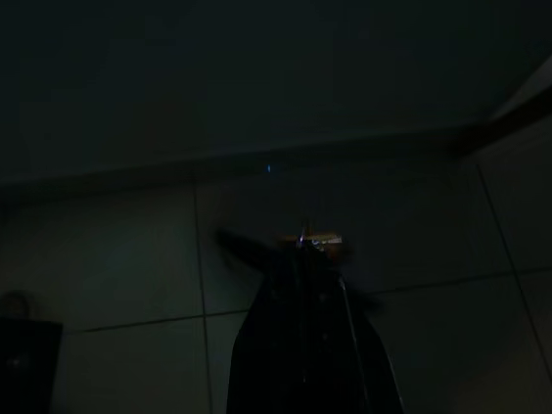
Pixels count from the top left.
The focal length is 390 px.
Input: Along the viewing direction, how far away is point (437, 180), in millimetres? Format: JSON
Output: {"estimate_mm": 809}
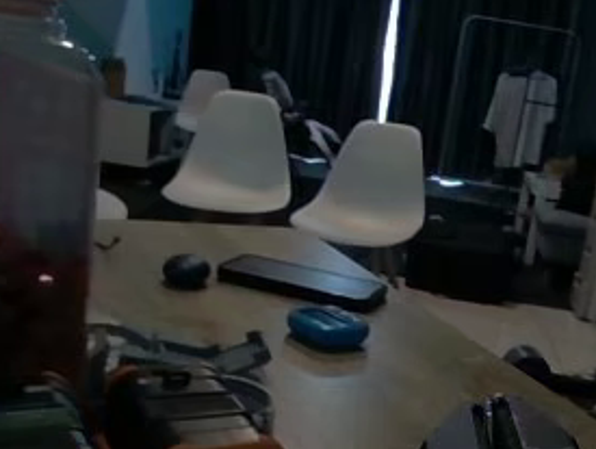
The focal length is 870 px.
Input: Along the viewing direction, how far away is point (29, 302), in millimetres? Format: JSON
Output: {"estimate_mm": 375}
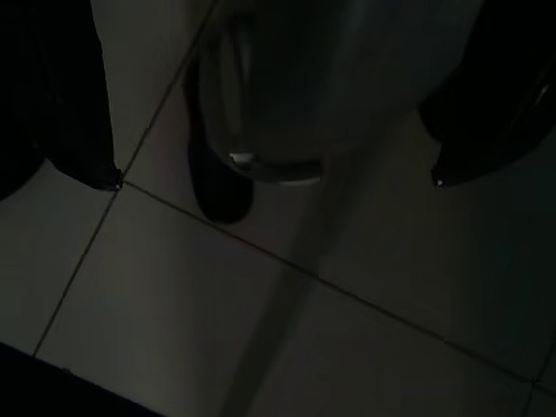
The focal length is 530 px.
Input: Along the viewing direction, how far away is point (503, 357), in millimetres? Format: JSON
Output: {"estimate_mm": 716}
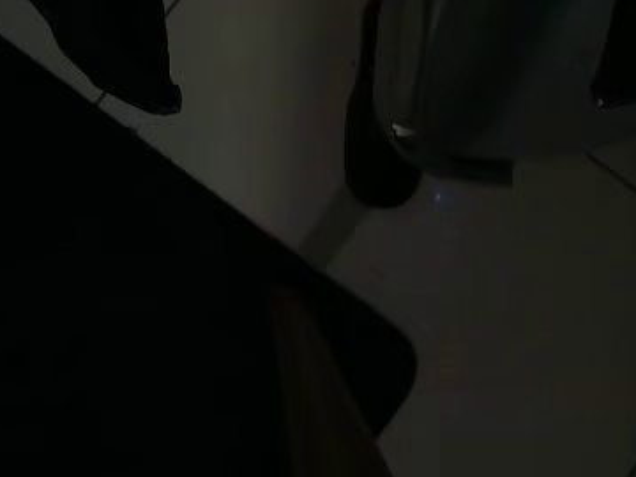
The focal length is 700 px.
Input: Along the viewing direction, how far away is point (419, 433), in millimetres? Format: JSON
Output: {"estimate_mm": 648}
